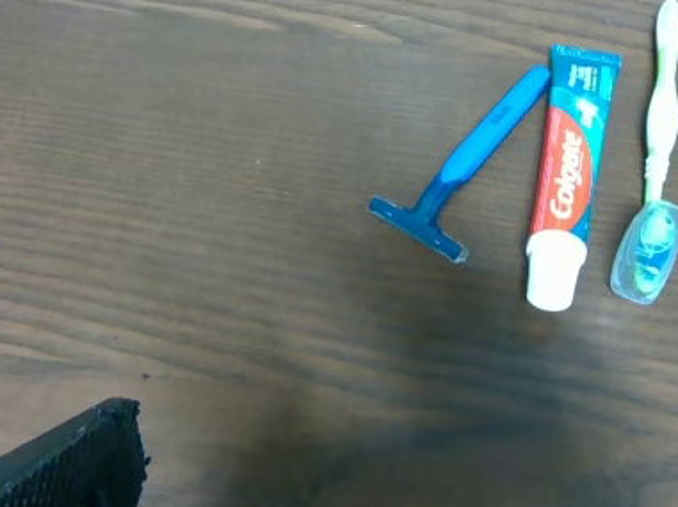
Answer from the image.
Which thirds line could the toothpaste tube reach without crossing the centre of the frame: left or right?
A) left B) right

B) right

If the blue ridged handle were pushed straight away from the toothpaste tube, which way would it move from the camera's view, left or right?
A) left B) right

A) left

If I add a logo on one half, which half keeps it off the blue ridged handle, left or right?
A) left B) right

A) left

